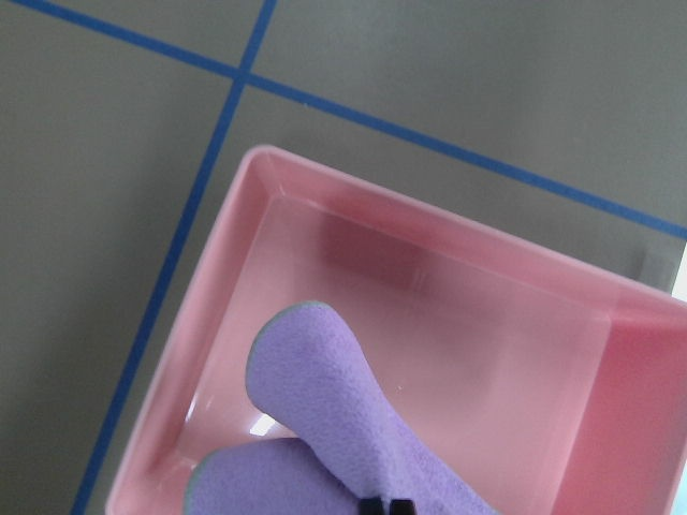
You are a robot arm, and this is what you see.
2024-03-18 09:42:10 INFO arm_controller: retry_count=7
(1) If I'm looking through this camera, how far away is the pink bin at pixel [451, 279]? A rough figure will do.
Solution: 407 mm
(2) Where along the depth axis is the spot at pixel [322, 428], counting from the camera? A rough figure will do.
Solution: 210 mm
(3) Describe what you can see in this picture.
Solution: A pink, open container sits on a grey surface marked with crossing blue lines. Two rounded purple shapes with thin greenish edges reach into view from the bottom, over the container.
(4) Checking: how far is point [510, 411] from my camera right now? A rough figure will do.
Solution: 403 mm
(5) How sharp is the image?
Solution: Slightly soft and grainy.
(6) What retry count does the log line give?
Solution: The log line gives a retry count of 7.
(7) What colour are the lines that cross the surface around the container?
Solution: The lines are blue.
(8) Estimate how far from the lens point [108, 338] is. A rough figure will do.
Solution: 388 mm
